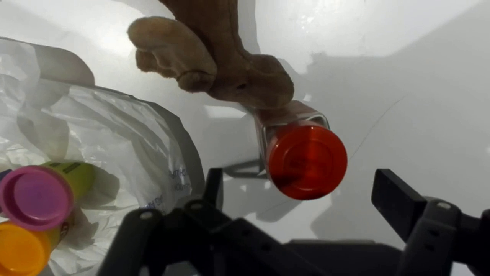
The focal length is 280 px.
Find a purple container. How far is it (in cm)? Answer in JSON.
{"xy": [36, 196], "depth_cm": 21.1}
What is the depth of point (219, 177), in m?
0.143
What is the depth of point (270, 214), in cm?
27.9
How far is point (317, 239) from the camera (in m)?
0.288
